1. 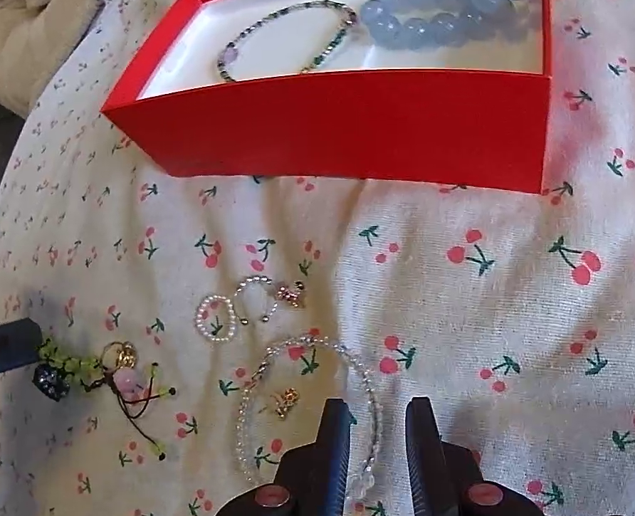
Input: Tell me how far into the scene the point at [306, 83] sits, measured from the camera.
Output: Maybe 5 inches.
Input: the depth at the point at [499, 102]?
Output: 4 inches from the camera.
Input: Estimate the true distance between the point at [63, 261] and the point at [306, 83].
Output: It's about 8 inches.
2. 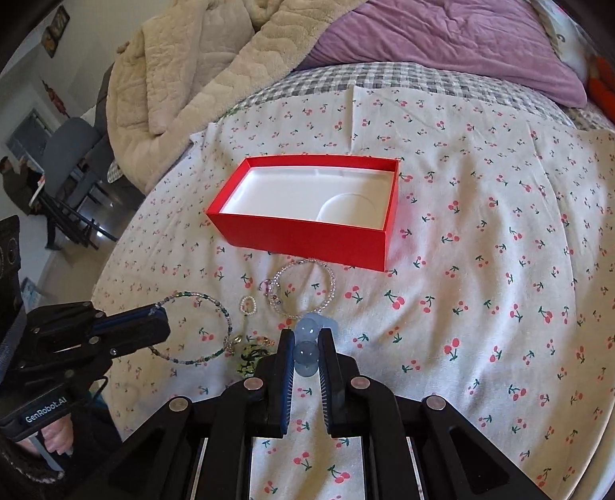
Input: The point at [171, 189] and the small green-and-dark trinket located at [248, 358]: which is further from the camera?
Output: The point at [171, 189], by depth.
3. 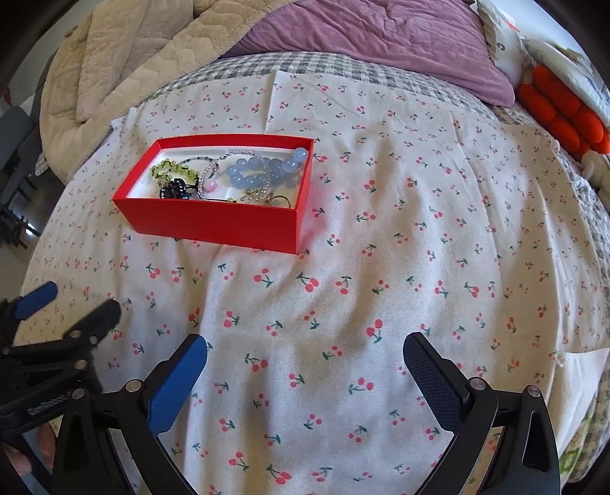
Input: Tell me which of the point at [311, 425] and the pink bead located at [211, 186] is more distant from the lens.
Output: The pink bead located at [211, 186] is the more distant one.
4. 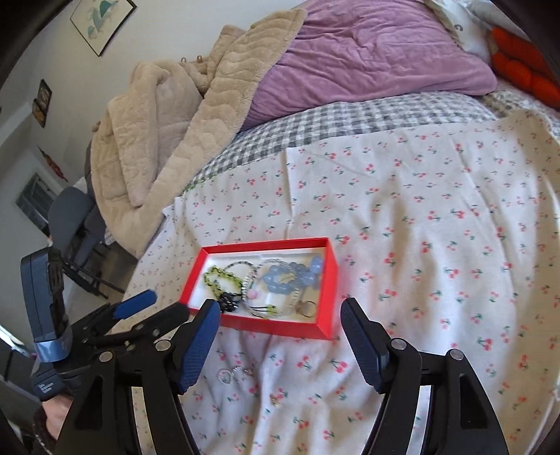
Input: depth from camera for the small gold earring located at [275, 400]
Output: 7 inches, roughly.
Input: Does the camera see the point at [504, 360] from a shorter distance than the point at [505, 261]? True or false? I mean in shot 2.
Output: true
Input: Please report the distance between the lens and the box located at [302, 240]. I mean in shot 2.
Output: About 9 inches.
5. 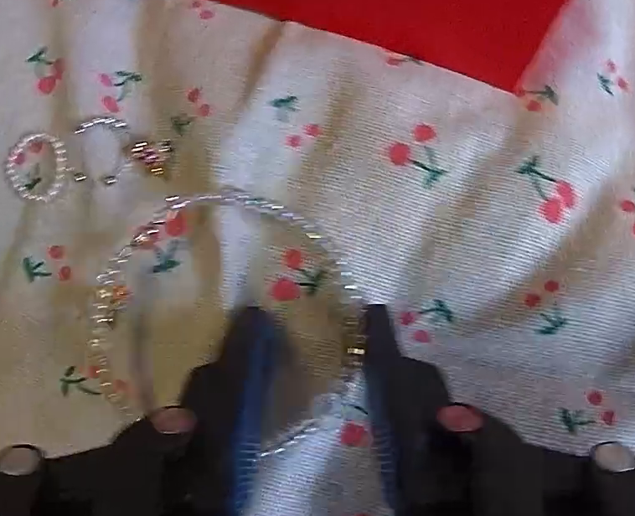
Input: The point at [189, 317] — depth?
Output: Close to 5 inches.
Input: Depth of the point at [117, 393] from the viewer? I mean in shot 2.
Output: The point at [117, 393] sits about 9 inches away.
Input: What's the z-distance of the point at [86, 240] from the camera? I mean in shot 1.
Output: It's roughly 10 inches from the lens.
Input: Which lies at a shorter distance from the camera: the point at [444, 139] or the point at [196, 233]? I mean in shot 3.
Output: The point at [196, 233] is closer to the camera.
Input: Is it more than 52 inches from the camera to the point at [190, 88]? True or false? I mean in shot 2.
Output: false
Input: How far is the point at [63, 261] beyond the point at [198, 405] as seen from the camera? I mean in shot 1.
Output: Around 3 inches deeper.
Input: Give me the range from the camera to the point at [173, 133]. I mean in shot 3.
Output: Approximately 11 inches.
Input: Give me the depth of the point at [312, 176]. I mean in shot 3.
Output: That's 9 inches.
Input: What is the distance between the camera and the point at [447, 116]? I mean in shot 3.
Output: Its depth is about 10 inches.
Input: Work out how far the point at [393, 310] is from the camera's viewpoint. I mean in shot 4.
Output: The point at [393, 310] sits about 8 inches away.
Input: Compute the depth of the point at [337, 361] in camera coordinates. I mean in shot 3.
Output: About 6 inches.
